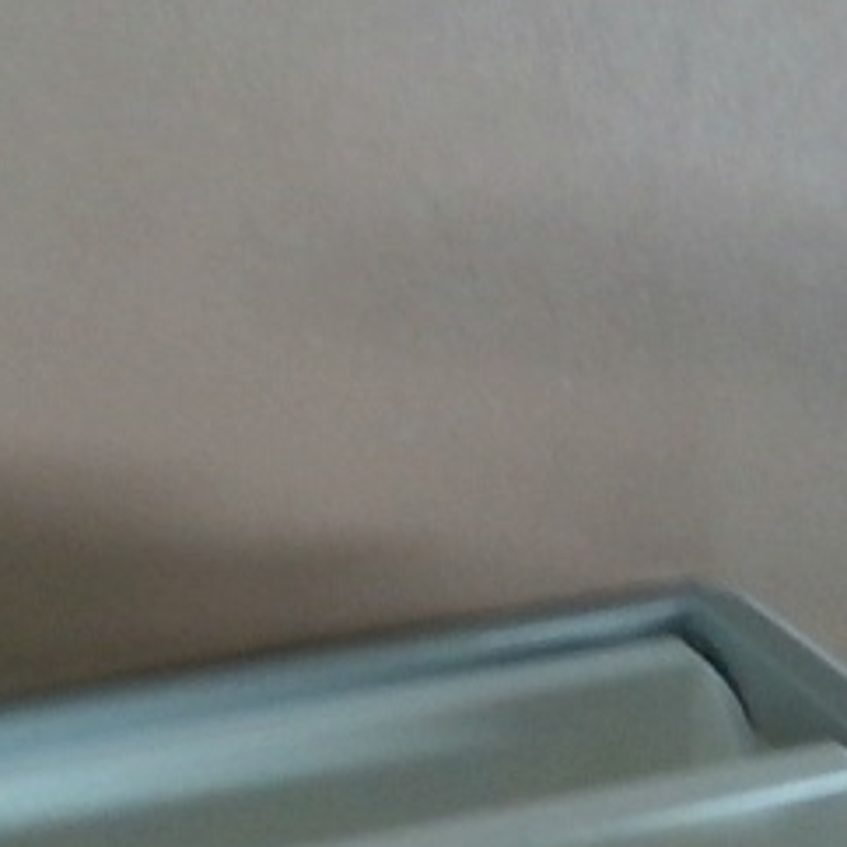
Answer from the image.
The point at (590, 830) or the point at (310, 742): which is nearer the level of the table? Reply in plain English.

Of the point at (590, 830) and the point at (310, 742), the point at (310, 742) is lower.

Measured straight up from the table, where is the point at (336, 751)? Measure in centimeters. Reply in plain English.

Measured up from the table, the point at (336, 751) is at 2.3 centimetres.

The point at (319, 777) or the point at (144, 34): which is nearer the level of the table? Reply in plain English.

The one that's lower is the point at (144, 34).

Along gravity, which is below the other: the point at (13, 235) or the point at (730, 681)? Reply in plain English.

The one that's lower is the point at (13, 235).

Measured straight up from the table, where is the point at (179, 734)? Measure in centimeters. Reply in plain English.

The point at (179, 734) is 1.5 centimetres above the table.

